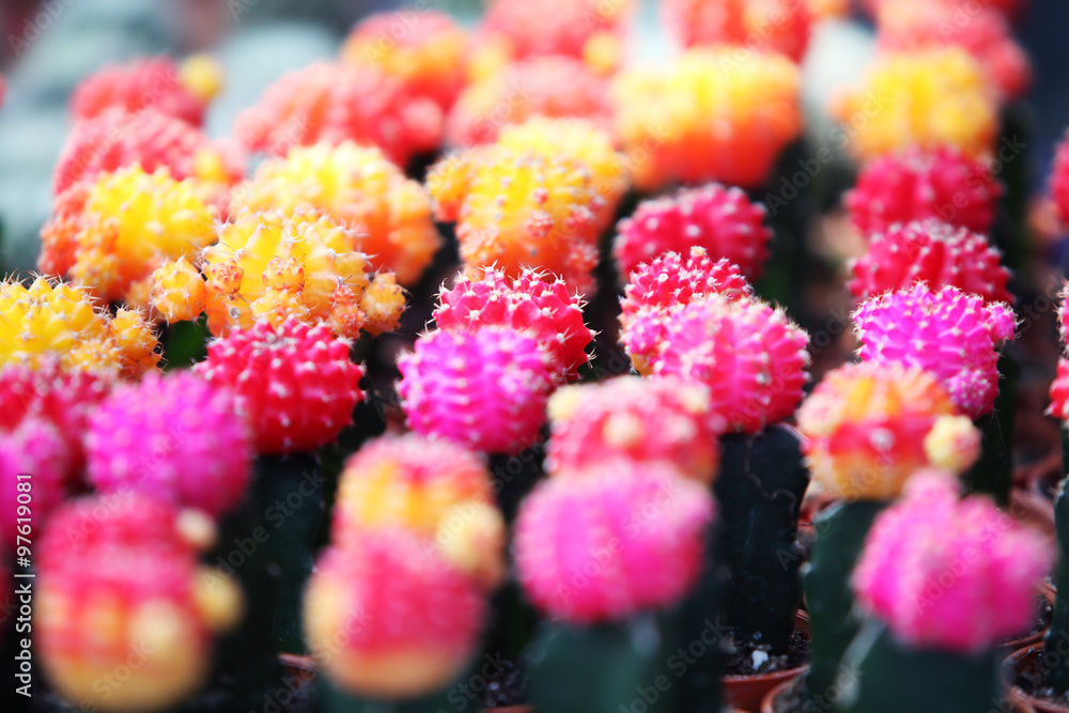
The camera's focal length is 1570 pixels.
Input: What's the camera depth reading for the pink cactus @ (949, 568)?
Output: 291 mm
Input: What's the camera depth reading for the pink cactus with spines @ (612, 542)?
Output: 294 mm
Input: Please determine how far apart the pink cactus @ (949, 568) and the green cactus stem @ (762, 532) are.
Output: 82 mm
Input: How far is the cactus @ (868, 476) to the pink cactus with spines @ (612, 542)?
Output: 68 mm
